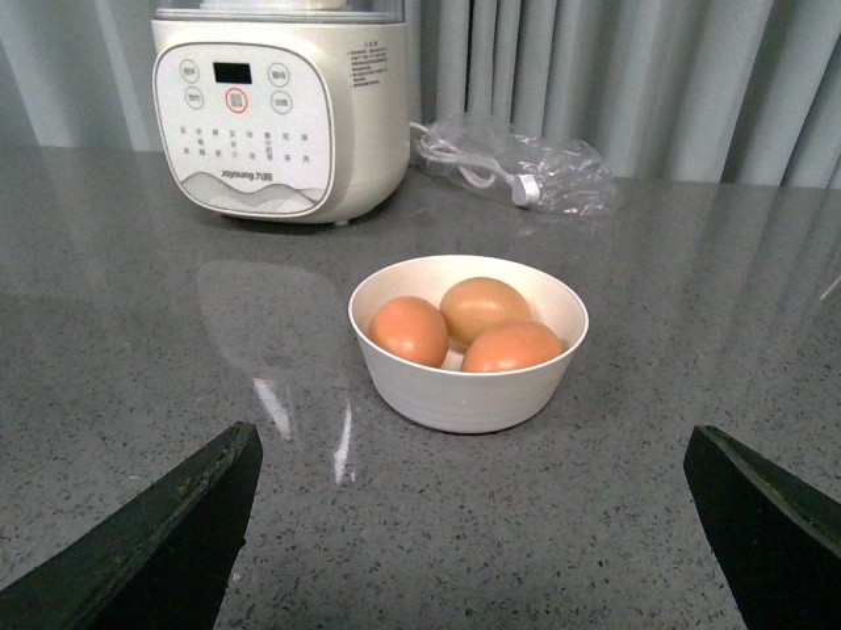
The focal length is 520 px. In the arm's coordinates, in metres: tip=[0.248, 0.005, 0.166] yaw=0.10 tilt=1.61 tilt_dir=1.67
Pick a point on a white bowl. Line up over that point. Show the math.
White bowl: pixel (444, 399)
Where the gripper would land: below the image
Offset right in the image ≈ 0.001 m
Offset up in the image ≈ 0.107 m
Image right, in the arm's axes = (cos(yaw), sin(yaw)) = (cos(0.10), sin(0.10)) = (0.995, 0.100)
Image up, in the arm's axes = (-sin(yaw), cos(yaw)) = (-0.100, 0.995)
Move = offset right × image right + offset up × image up = 0.001 × (0.995, 0.100) + 0.107 × (-0.100, 0.995) = (-0.010, 0.107) m
Target = tip + move = (0.248, 0.005) + (-0.010, 0.107) = (0.238, 0.112) m
Distance to move = √((-0.010)² + 0.107²) = 0.107 m
Lined up before moving (within 0.02 m)? 0.107 ≥ 0.02, so no
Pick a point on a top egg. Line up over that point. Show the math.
Top egg: pixel (477, 305)
Where the gripper would land: below the image
Offset right in the image ≈ 0.020 m
Offset up in the image ≈ 0.173 m
Image right, in the arm's axes = (cos(yaw), sin(yaw)) = (cos(0.10), sin(0.10)) = (0.995, 0.100)
Image up, in the arm's axes = (-sin(yaw), cos(yaw)) = (-0.100, 0.995)
Move = offset right × image right + offset up × image up = 0.020 × (0.995, 0.100) + 0.173 × (-0.100, 0.995) = (0.003, 0.174) m
Target = tip + move = (0.248, 0.005) + (0.003, 0.174) = (0.251, 0.179) m
Distance to move = √(0.003² + 0.174²) = 0.174 m
Lined up before moving (within 0.02 m)? 0.174 ≥ 0.02, so no
